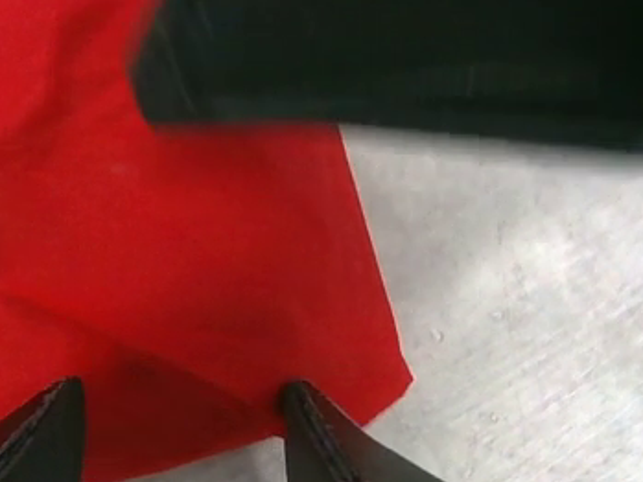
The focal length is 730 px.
[INFO] camera depth of the spot at pixel (223, 72) (mm): 106
[INFO] the spot at pixel (238, 286) depth estimate (mm): 176
[INFO] range to the spot at pixel (34, 464) (mm): 100
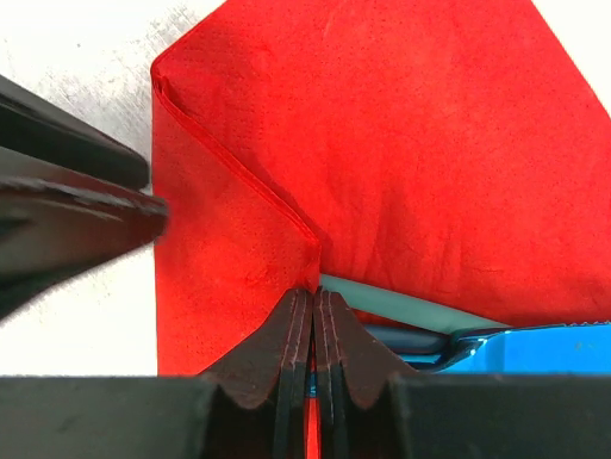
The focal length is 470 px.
[INFO] camera depth of the spot at pixel (297, 67) (mm): 145
[INFO] the spot at pixel (332, 42) depth estimate (mm): 142
[INFO] range to the spot at pixel (486, 130) (mm): 141
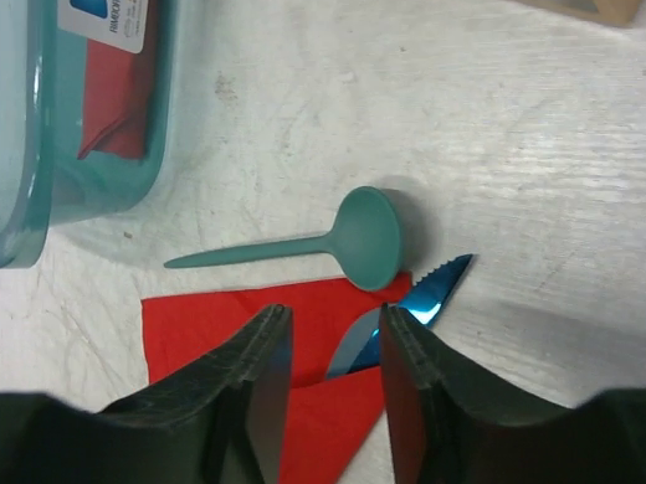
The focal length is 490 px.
[INFO] camera depth of the spot at pixel (557, 279) (mm): 160
[INFO] the spot at pixel (245, 451) depth estimate (mm): 91
[INFO] range to the spot at pixel (362, 310) (mm): 210
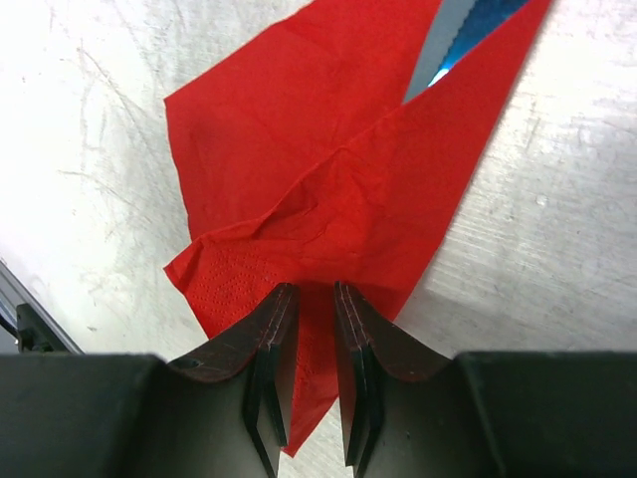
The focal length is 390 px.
[INFO] camera depth of the spot at pixel (292, 207) (mm): 151
[INFO] the spot at pixel (345, 123) depth estimate (mm): 159
[INFO] range to the spot at pixel (149, 82) (mm): 241
